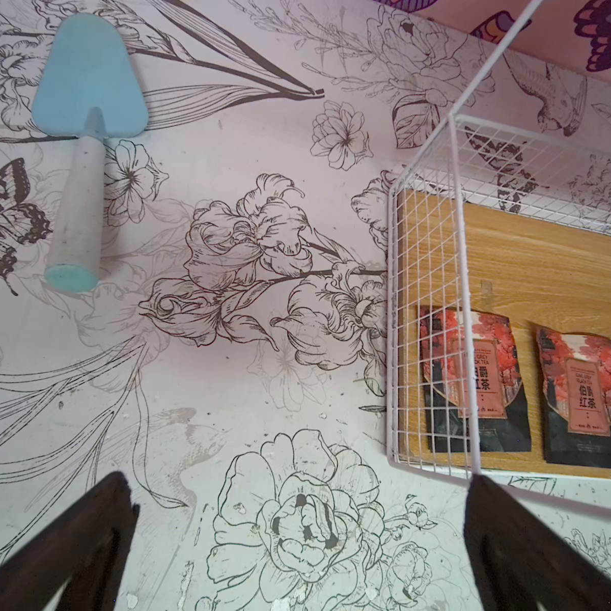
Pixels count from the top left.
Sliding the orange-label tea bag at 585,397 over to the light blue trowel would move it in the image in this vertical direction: up.
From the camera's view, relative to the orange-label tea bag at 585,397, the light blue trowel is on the left.
